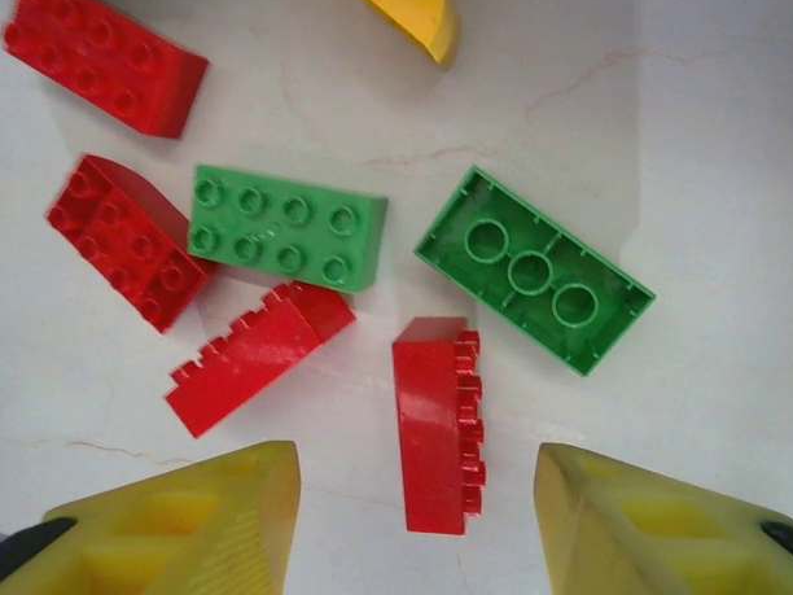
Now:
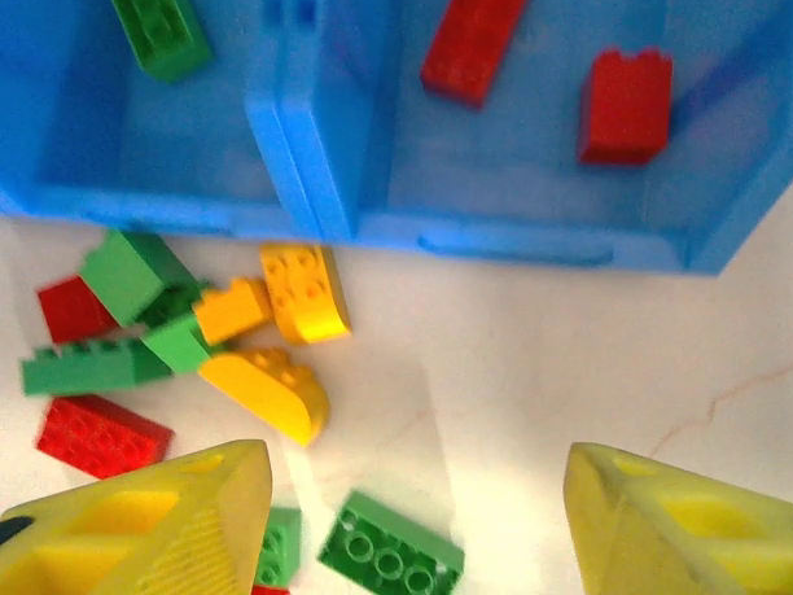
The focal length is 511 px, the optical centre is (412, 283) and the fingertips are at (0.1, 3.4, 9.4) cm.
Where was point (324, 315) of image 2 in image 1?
out of view
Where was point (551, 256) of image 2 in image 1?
out of view
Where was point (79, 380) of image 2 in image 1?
out of view
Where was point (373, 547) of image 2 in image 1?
[508, 242]
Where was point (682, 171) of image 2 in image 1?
out of view
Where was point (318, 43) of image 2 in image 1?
out of view
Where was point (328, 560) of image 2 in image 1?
[433, 256]
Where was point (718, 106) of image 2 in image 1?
out of view
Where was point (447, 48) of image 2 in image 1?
out of view
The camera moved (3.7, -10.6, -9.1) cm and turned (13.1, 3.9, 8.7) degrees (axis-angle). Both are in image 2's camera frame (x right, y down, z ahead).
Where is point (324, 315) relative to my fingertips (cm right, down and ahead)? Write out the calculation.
Same point in image 1: out of view, so can't triangulate
Depth ≈ 24.7 cm
Right of the camera = (x − centre x) × depth / focal length = (324 − 412) × 24.7 / 511 = -4.3 cm
Down from the camera = (y − centre y) × depth / focal length = (315 − 283) × 24.7 / 511 = 1.5 cm
Offset = (right, down, depth) − fingertips = (-4.3, 1.5, 24.7) − (0.1, 3.4, 9.4) = (-4.4, -1.9, 15.3) cm
Between the fingers? no
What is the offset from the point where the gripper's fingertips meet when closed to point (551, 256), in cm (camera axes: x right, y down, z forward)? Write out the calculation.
Same point in image 1: out of view, so can't triangulate
Depth ≈ 20.2 cm
Right of the camera = (x − centre x) × depth / focal length = (551 − 412) × 20.2 / 511 = 5.5 cm
Down from the camera = (y − centre y) × depth / focal length = (256 − 283) × 20.2 / 511 = -1.1 cm
Offset = (right, down, depth) − fingertips = (5.5, -1.1, 20.2) − (0.1, 3.4, 9.4) = (5.4, -4.5, 10.8) cm
Between the fingers? no
